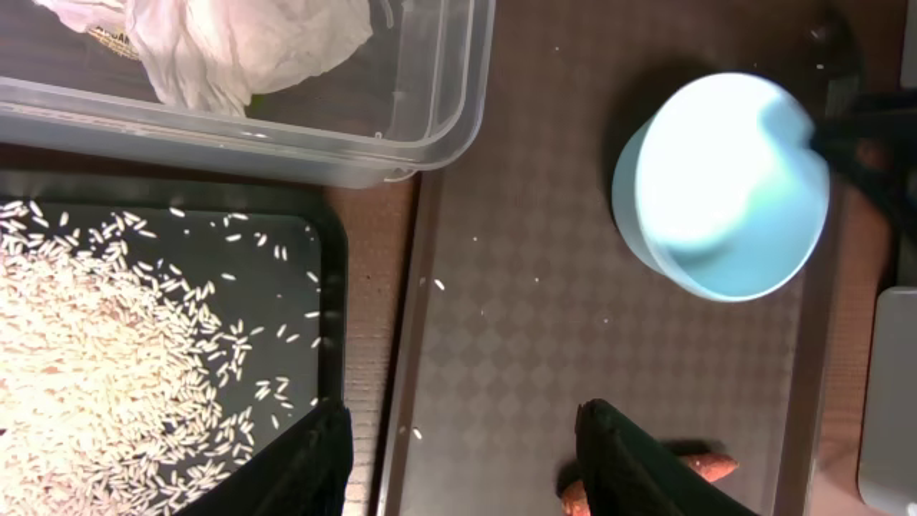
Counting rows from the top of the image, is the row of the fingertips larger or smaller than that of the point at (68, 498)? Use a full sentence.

The row number is smaller for the fingertips.

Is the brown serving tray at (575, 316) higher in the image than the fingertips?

Yes.

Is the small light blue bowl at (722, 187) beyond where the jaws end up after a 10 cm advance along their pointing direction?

yes

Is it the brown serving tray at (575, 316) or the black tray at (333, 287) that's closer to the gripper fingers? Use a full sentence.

Of the brown serving tray at (575, 316) and the black tray at (333, 287), the manipulator's fingertips sit nearer to the black tray.

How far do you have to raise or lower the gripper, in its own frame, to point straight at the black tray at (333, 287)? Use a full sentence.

The TCP, moving up or down in the gripper's frame to center on the black tray at (333, 287), needs to go 4.2 cm down.

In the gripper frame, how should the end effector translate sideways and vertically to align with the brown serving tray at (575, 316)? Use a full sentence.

To center the brown serving tray at (575, 316) on the tool axis, the gripper moves 6.7 cm right and 7.9 cm down.

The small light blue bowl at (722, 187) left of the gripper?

no

